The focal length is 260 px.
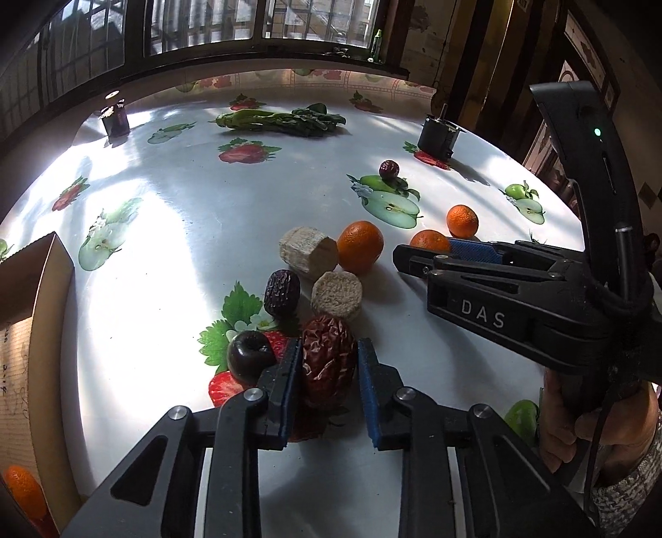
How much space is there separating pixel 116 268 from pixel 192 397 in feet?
0.388

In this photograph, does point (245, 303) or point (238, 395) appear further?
point (245, 303)

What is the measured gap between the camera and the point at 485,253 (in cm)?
14.9

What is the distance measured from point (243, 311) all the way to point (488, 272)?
0.417ft

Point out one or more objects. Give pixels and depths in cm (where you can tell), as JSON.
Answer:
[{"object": "darker date", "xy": [282, 291], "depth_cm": 13.1}, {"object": "cardboard box", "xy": [29, 331]}, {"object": "orange", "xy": [360, 246], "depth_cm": 14.9}, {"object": "big wrinkled red date", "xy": [328, 361], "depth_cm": 10.3}, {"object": "dark plum", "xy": [250, 361], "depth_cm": 10.3}]

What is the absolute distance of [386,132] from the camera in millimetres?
378

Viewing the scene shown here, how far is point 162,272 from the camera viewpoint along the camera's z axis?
0.145 meters

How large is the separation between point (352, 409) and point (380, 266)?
0.099 meters

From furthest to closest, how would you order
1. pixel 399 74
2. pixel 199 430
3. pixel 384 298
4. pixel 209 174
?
pixel 399 74, pixel 209 174, pixel 384 298, pixel 199 430

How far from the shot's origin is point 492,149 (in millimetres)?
379

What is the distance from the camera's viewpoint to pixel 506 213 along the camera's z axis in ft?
0.894

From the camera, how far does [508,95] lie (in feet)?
2.675

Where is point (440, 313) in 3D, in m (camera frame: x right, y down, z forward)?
(0.046, 0.015, 0.098)

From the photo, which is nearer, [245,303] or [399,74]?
[245,303]

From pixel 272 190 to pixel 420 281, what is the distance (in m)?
0.149

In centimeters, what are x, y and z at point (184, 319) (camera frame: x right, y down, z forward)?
(-8.4, 2.3, 12.8)

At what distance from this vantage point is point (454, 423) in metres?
0.064

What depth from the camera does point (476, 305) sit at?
0.269ft
